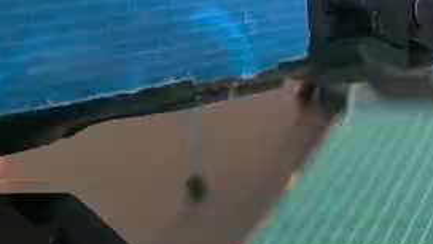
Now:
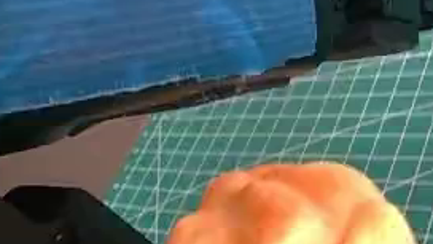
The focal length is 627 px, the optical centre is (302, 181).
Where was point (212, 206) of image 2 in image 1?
out of view
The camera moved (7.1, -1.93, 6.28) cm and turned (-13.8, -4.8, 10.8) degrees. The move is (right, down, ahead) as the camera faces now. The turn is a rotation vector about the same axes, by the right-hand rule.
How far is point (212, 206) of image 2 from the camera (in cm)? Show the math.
Same point in image 1: out of view, so can't triangulate
Depth ≈ 17.5 cm
